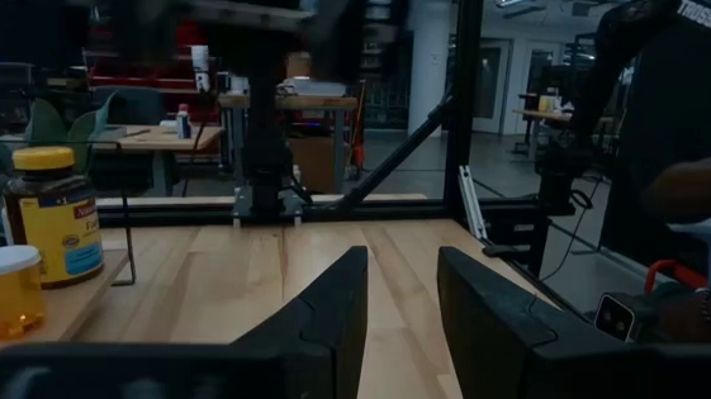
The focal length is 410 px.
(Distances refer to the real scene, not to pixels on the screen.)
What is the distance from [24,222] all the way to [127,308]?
0.459 ft

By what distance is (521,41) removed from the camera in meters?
4.811

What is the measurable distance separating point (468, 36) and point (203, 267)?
1.926ft

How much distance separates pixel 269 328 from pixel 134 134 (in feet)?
9.381

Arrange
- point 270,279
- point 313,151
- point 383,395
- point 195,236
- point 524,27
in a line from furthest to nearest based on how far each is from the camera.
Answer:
point 524,27 → point 313,151 → point 195,236 → point 270,279 → point 383,395

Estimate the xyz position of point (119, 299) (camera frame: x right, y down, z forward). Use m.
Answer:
(-0.279, 0.119, 0.495)

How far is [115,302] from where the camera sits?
48.8 cm

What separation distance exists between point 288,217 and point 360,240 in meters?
0.155

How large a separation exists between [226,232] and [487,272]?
682 mm

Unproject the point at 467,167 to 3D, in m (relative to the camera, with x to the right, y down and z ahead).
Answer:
(0.218, -0.062, 0.791)

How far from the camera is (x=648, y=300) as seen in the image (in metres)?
0.423

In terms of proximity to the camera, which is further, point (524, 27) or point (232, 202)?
point (524, 27)

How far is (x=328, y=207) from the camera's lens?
0.803 meters

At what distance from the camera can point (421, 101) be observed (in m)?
5.024

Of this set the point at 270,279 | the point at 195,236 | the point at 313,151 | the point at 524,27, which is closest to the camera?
the point at 270,279

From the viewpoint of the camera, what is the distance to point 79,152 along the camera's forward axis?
554 millimetres

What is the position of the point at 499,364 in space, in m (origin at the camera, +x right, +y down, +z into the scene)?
(0.024, 0.028, 0.068)

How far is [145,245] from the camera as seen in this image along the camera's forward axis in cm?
65.4

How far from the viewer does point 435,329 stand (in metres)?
0.451

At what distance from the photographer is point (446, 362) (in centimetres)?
39.6

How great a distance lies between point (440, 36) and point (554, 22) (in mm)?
1374

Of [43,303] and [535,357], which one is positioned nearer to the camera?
[535,357]

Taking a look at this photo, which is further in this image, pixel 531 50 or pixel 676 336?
pixel 531 50
